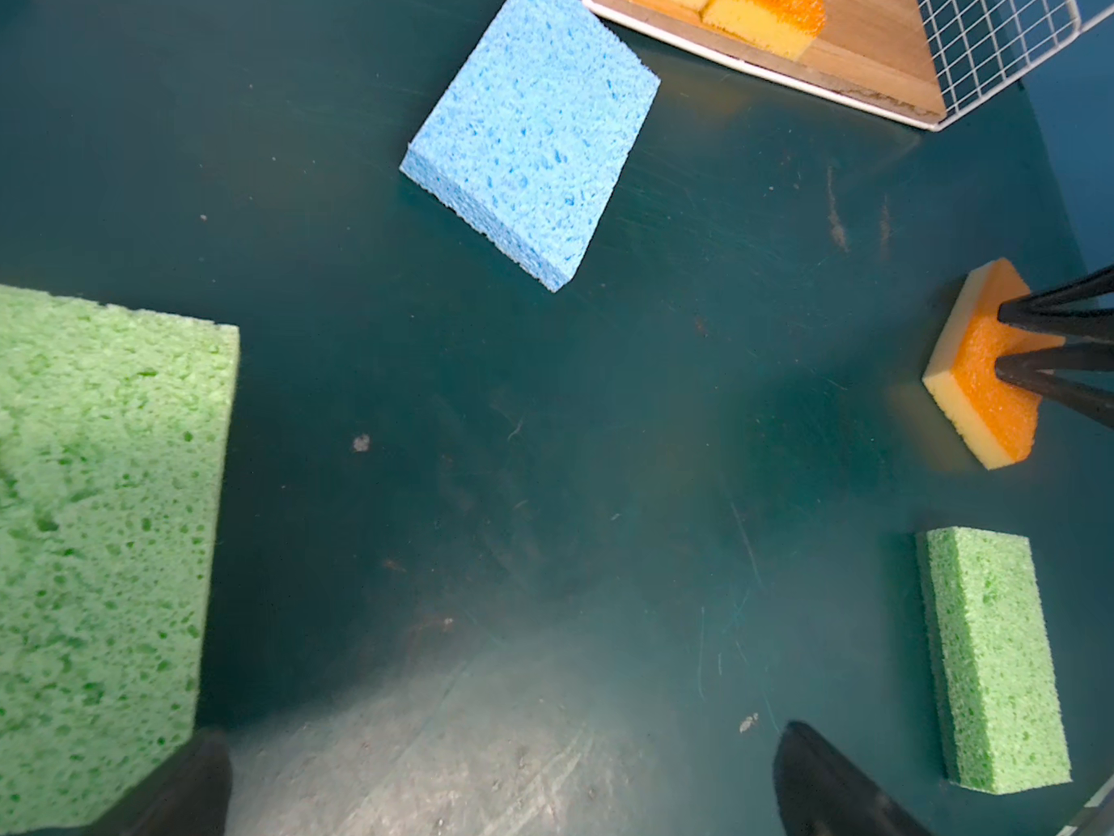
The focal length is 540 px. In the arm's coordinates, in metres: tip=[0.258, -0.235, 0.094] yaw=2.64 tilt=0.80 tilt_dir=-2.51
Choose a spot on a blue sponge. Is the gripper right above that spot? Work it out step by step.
Blue sponge: pixel (525, 138)
Going straight down, the gripper lands at: (387, 671)
Error right in the picture ≈ 0.040 m
Error up in the picture ≈ 0.178 m
Picture right, in the arm's axes = (cos(yaw), sin(yaw)) = (cos(2.64), sin(2.64)) = (-0.877, 0.481)
Picture up, in the arm's axes = (-sin(yaw), cos(yaw)) = (-0.481, -0.877)
Move = error right * picture right + error up * picture up = 0.040 * (-0.877, 0.481) + 0.178 * (-0.481, -0.877) = (-0.121, -0.137) m
Goal = tip + move = (0.258, -0.235) + (-0.121, -0.137) = (0.137, -0.372) m
Length of the move = sqrt((-0.121)^2 + (-0.137)^2) = 0.183 m
Lined up (within 0.02 m)? 0.183 >= 0.02, so no
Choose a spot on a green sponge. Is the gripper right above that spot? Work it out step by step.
Green sponge: pixel (2, 664)
Going straight down, the gripper lands at: (387, 671)
Error right in the picture ≈ -0.088 m
Error up in the picture ≈ 0.010 m
Picture right, in the arm's axes = (cos(yaw), sin(yaw)) = (cos(2.64), sin(2.64)) = (-0.877, 0.481)
Picture up, in the arm's axes = (-sin(yaw), cos(yaw)) = (-0.481, -0.877)
Move = error right * picture right + error up * picture up = -0.088 * (-0.877, 0.481) + 0.010 * (-0.481, -0.877) = (0.072, -0.051) m
Goal = tip + move = (0.258, -0.235) + (0.072, -0.051) = (0.330, -0.286) m
Length of the move = sqrt(0.072^2 + (-0.051)^2) = 0.088 m
Lined up (within 0.02 m)? 0.088 >= 0.02, so no
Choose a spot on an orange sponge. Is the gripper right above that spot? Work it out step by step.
Orange sponge: pixel (994, 412)
Going straight down, the gripper lands at: (387, 671)
Error right in the picture ≈ 0.340 m
Error up in the picture ≈ 0.110 m
Picture right, in the arm's axes = (cos(yaw), sin(yaw)) = (cos(2.64), sin(2.64)) = (-0.877, 0.481)
Picture up, in the arm's axes = (-sin(yaw), cos(yaw)) = (-0.481, -0.877)
Move = error right * picture right + error up * picture up = 0.340 * (-0.877, 0.481) + 0.110 * (-0.481, -0.877) = (-0.351, 0.067) m
Goal = tip + move = (0.258, -0.235) + (-0.351, 0.067) = (-0.093, -0.168) m
Length of the move = sqrt((-0.351)^2 + 0.067^2) = 0.357 m
Lined up (within 0.02 m)? 0.357 >= 0.02, so no
